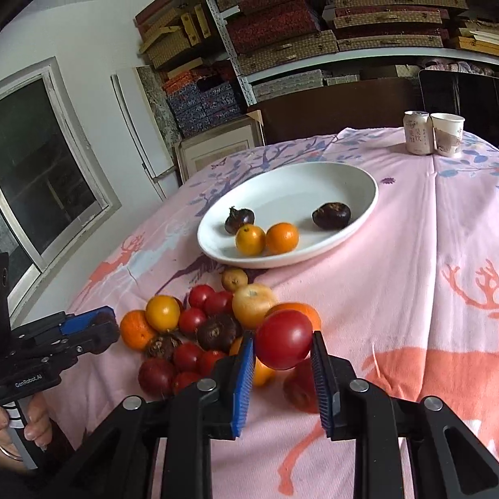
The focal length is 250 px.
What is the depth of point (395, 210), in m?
0.302
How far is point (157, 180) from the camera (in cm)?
141.0
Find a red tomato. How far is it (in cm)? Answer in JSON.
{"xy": [284, 339], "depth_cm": 10.9}
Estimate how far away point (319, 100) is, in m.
1.043
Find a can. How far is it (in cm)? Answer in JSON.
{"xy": [417, 132], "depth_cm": 38.9}
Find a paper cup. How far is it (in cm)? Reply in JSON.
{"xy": [448, 134], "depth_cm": 34.8}
